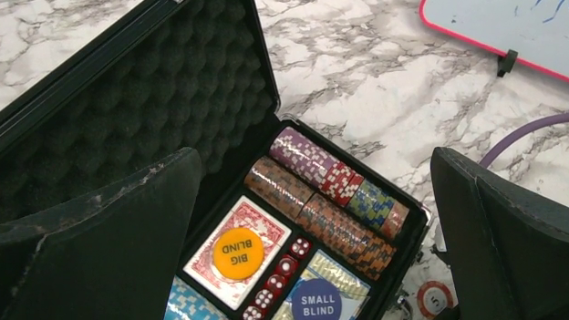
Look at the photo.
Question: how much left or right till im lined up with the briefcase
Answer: Left: 0.8 inches.

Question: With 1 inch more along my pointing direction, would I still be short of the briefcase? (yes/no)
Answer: Yes.

